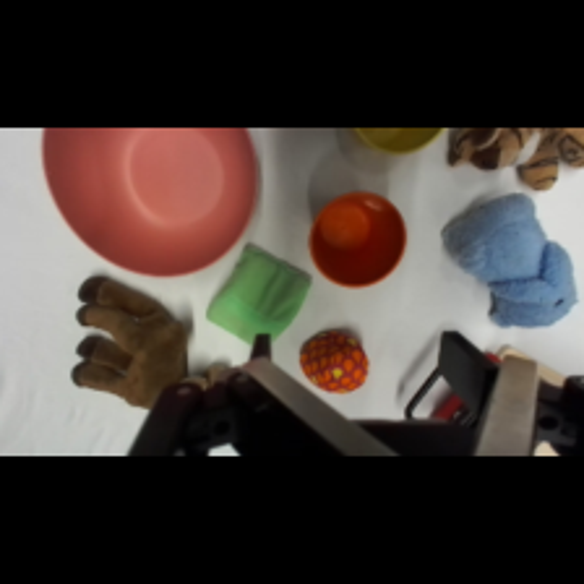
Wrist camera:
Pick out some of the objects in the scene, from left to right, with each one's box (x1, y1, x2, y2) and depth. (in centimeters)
1. pink bowl: [44, 128, 258, 276]; 32.3 cm
2. brown plush toy: [73, 279, 188, 409]; 32.1 cm
3. green cloth bag: [209, 245, 310, 344]; 32.1 cm
4. orange textured ball: [300, 331, 370, 394]; 32.9 cm
5. orange cup: [310, 193, 407, 289]; 33.6 cm
6. blue plush toy: [443, 196, 576, 328]; 29.0 cm
7. tiger striped plush toy: [448, 128, 584, 190]; 26.6 cm

